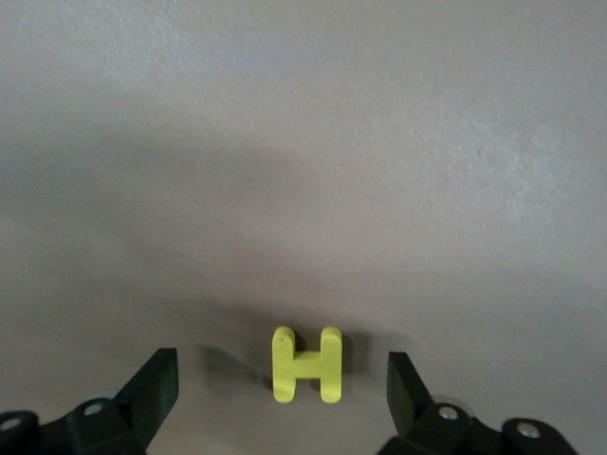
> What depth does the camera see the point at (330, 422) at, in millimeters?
167 mm
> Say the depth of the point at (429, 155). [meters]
0.145 m
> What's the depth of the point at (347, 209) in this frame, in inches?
5.9 in
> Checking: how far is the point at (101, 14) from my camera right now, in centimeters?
13.6 cm
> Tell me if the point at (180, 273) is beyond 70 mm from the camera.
Yes
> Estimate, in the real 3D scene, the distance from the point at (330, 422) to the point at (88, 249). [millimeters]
131 mm
